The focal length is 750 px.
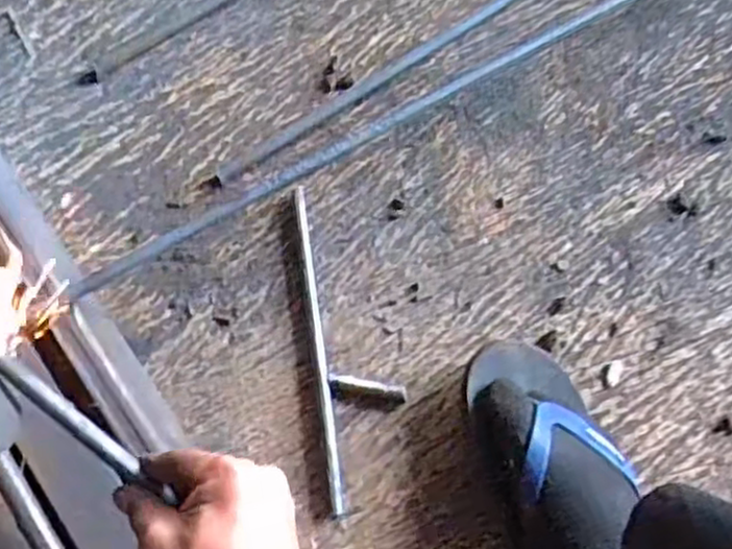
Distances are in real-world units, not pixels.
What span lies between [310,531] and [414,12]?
0.48 meters

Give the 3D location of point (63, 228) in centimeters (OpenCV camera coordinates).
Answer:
(-26.6, -4.1, 66.1)

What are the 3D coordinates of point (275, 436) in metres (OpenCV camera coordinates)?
(-0.073, 0.131, 0.609)

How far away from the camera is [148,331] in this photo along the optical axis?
0.63 meters

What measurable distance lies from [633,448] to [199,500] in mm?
377

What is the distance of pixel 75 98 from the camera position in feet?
2.29

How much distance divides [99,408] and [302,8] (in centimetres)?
41.8

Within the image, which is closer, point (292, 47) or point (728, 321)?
point (728, 321)

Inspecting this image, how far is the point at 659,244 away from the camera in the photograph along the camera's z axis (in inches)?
25.71

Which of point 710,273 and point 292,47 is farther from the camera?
point 292,47

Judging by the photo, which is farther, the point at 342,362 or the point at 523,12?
the point at 523,12

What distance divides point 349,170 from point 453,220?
0.10 m

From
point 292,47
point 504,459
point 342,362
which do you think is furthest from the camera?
point 292,47

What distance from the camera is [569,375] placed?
0.62 m

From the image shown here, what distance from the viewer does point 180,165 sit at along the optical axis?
2.228 ft

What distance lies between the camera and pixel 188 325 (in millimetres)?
636

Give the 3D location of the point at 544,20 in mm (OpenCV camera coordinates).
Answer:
(171, -242, 719)

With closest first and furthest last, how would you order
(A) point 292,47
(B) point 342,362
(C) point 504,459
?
(C) point 504,459 < (B) point 342,362 < (A) point 292,47

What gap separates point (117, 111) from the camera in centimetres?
69.5

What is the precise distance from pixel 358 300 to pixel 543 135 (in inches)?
8.96

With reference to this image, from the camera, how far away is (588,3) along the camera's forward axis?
28.46 inches

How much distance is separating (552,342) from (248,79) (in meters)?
0.36

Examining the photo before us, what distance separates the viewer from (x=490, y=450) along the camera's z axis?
0.57 metres
